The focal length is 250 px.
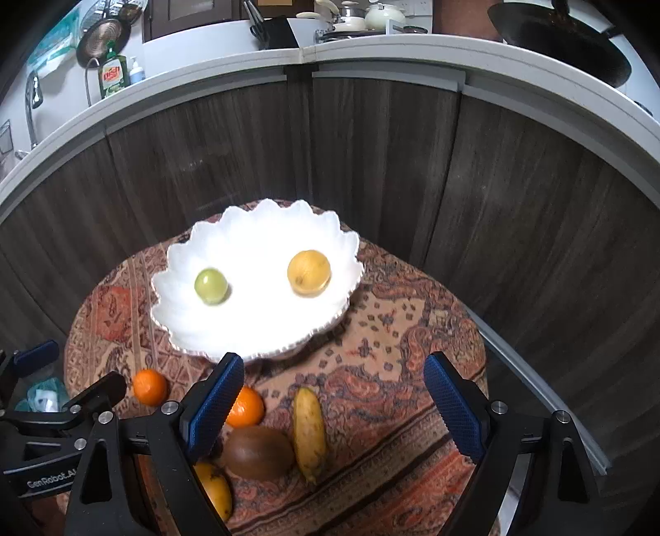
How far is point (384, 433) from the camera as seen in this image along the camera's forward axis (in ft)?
0.728

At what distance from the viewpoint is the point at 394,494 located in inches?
6.87

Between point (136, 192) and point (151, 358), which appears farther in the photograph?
point (136, 192)

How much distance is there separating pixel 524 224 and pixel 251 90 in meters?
0.541

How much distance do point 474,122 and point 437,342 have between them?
10.95 inches

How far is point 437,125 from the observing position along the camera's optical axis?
0.884 feet

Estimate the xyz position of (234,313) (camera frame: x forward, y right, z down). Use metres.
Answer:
(0.322, -0.133, 0.041)

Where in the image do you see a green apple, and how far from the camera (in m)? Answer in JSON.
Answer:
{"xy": [210, 285], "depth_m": 0.301}

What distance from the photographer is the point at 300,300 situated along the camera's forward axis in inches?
13.14

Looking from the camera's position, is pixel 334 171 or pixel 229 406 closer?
pixel 229 406

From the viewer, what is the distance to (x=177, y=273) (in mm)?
322

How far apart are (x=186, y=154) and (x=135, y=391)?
1.457ft

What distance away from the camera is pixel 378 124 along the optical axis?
0.353 metres

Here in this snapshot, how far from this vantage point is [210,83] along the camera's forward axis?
1.105 feet

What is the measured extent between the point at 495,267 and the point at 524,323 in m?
0.095

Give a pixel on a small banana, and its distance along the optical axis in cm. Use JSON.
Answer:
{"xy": [308, 429], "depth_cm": 20.6}

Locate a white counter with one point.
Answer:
(371, 45)

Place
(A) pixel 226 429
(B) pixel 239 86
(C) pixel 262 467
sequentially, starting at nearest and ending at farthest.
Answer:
(C) pixel 262 467 → (A) pixel 226 429 → (B) pixel 239 86

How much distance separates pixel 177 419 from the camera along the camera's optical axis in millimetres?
63

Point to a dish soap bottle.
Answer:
(111,72)

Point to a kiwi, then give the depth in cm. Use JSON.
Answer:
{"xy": [259, 452], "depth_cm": 17.3}

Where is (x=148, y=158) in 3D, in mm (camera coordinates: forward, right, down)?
(361, -368, -248)

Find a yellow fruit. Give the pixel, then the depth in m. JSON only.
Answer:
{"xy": [308, 273], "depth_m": 0.301}
